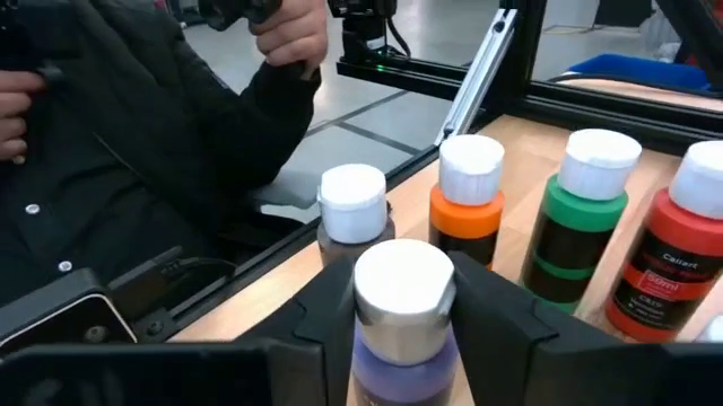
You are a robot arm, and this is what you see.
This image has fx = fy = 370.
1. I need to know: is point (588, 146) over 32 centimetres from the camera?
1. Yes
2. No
2
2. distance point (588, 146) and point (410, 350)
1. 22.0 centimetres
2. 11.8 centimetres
2
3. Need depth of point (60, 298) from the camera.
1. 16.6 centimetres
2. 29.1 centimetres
1
